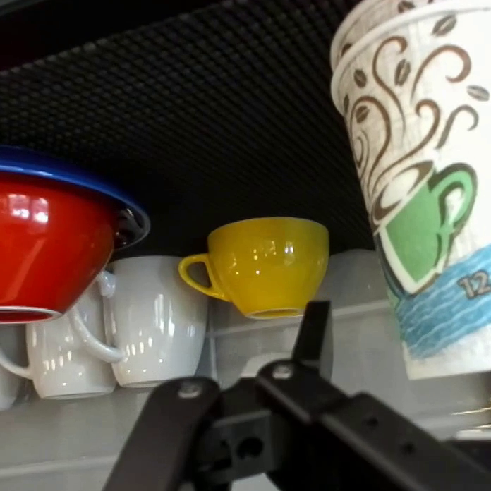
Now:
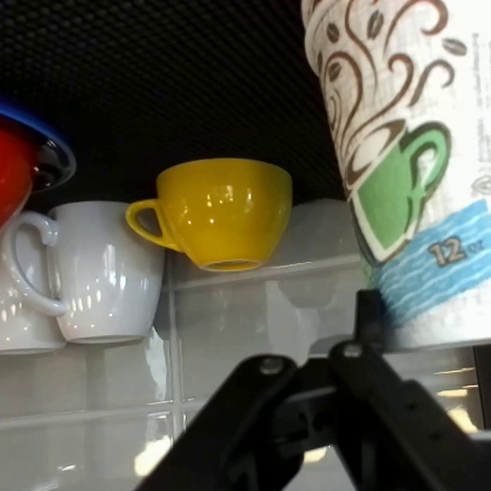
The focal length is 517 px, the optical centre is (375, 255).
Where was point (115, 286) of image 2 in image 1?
[164, 332]
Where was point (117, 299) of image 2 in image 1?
[166, 345]
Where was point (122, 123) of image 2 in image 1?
[186, 190]
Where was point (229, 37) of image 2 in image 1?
[288, 122]
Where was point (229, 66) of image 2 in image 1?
[285, 144]
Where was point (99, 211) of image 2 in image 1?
[153, 265]
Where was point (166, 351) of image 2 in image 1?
hidden
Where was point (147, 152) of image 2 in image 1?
[203, 213]
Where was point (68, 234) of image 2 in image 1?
[124, 286]
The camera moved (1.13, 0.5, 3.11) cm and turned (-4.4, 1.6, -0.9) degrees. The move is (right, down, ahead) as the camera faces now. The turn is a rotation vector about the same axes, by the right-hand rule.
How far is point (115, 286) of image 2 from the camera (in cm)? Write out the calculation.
Same point in image 1: (164, 332)
Lens distortion: small
With the camera's turn undone = (164, 332) rotated by (4.4, -1.6, 0.9) degrees = (148, 289)
Shift in x = 148 − 115 = 33 px
Pixels from centre = 148 − 375 = -227 px
Depth = (focal length × move right − pixels from centre × move ahead) ÷ shift = (517 × 1.13 − (-227) × 3.11) ÷ 33 = (584.21 − (-705.97)) ÷ 33 = 1290.18 ÷ 33 = 39.1 cm
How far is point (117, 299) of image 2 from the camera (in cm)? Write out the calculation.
Same point in image 1: (166, 345)
Lens distortion: small
With the camera's turn undone = (166, 345) rotated by (4.4, -1.6, 0.9) degrees = (150, 302)
Shift in x = 150 − 117 = 33 px
Pixels from centre = 150 − 375 = -225 px
Depth = (focal length × move right − pixels from centre × move ahead) ÷ shift = (517 × 1.13 − (-225) × 3.11) ÷ 33 = (584.21 − (-699.75)) ÷ 33 = 1283.96 ÷ 33 = 38.9 cm
